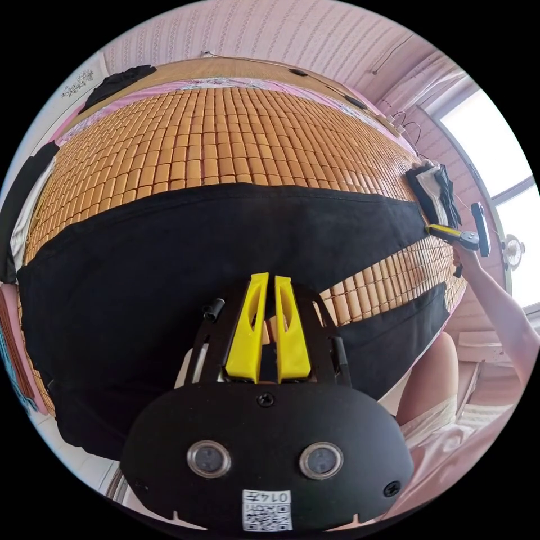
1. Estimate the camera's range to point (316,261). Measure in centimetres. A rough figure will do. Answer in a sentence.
Relative to the camera, point (316,261) sits at a depth of 22cm.
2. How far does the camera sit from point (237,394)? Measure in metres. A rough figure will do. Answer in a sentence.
The z-distance from the camera to point (237,394) is 0.05m.
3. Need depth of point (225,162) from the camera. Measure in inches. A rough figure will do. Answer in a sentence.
Measured from the camera, point (225,162) is 8in away.
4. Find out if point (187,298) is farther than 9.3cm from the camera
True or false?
True.
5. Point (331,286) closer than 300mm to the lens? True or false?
True.
